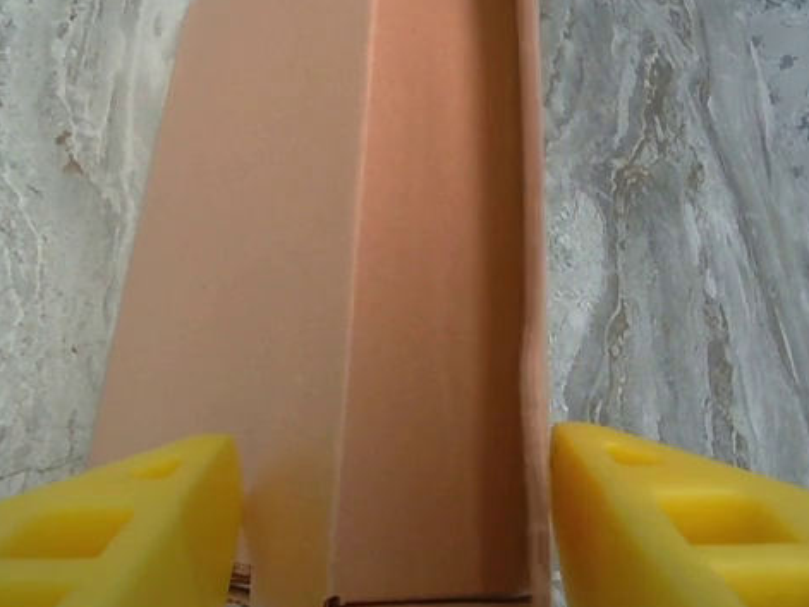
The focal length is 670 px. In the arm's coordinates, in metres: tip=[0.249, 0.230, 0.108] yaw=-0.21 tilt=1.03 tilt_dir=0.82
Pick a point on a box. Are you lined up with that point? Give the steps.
Box: pixel (334, 293)
Spot straight below the gripper: (391, 461)
Gap right in the image ≈ -0.010 m
Gap up in the image ≈ 0.022 m
Image right, in the arm's axes = (cos(yaw), sin(yaw)) = (cos(-0.21), sin(-0.21)) = (0.978, -0.208)
Image up, in the arm's axes = (-sin(yaw), cos(yaw)) = (0.208, 0.978)
Move = gap right × image right + gap up × image up = -0.010 × (0.978, -0.208) + 0.022 × (0.208, 0.978) = (-0.005, 0.024) m
New position = tip + move = (0.249, 0.230) + (-0.005, 0.024) = (0.244, 0.254) m
Distance to move = √((-0.005)² + 0.024²) = 0.025 m
Lined up (within 0.02 m)? 0.025 ≥ 0.02, so no
